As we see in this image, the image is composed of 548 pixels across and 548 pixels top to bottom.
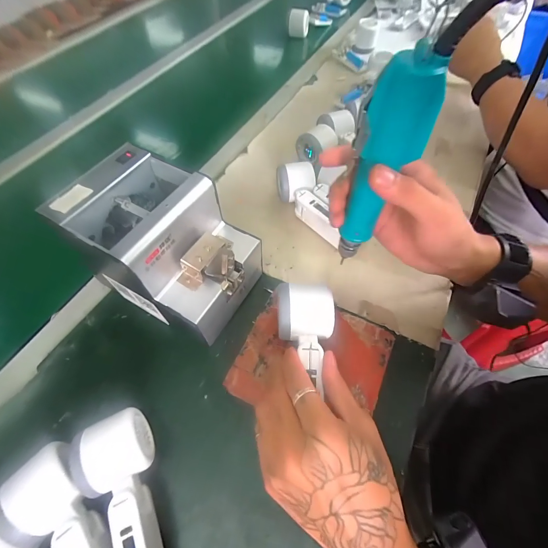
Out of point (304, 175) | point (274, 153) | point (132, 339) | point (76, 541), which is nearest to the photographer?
point (76, 541)

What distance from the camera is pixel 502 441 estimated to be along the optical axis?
12.06 inches

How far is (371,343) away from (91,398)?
0.31 meters

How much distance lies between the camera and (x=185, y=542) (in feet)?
0.88

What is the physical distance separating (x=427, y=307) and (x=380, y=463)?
0.23m

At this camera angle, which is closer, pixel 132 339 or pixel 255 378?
pixel 255 378

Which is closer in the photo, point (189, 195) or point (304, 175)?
point (189, 195)

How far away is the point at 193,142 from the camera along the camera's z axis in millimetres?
1676

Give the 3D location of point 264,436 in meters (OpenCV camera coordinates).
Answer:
(-0.007, 0.125, 0.225)

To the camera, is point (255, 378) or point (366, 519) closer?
point (366, 519)

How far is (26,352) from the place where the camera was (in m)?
0.35

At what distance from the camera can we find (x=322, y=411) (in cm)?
20.8

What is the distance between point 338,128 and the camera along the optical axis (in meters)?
0.52

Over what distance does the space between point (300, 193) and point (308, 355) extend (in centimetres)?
25.3

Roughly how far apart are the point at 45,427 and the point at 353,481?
1.037ft

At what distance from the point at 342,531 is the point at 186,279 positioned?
24.3 cm

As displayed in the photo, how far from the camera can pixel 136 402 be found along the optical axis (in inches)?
12.42

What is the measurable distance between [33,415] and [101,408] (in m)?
0.07

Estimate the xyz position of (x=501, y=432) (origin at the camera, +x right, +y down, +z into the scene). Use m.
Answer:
(0.243, 0.169, 0.313)

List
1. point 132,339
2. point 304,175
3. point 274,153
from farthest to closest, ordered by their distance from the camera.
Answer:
point 274,153, point 304,175, point 132,339

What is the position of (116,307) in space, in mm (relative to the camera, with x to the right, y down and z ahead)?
(-211, 44, 393)

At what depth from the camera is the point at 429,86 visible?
0.576ft

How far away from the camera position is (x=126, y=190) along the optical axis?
0.31 m
